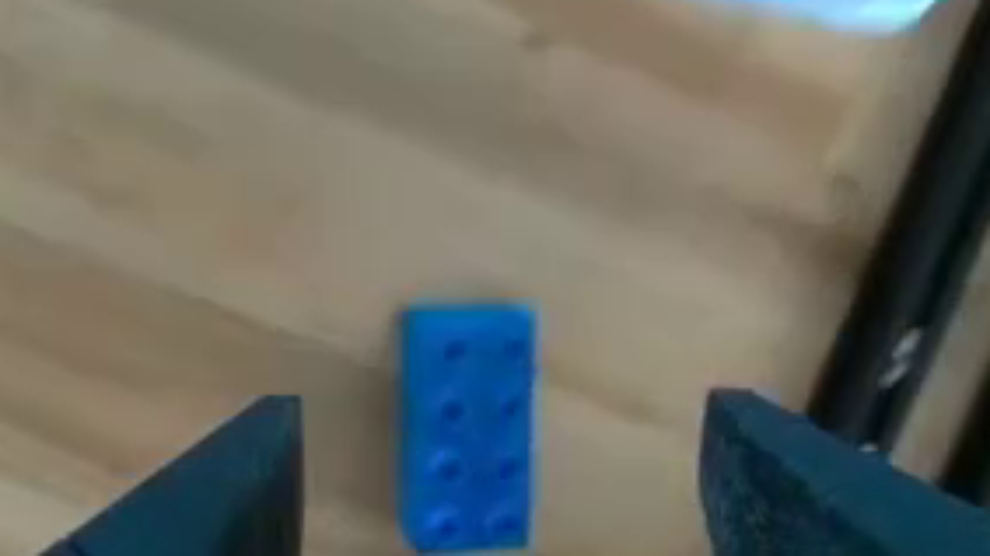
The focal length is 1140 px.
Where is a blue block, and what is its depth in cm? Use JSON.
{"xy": [470, 344], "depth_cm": 30.0}
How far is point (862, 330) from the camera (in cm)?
33.7
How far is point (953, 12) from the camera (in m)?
0.339
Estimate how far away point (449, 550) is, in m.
0.303
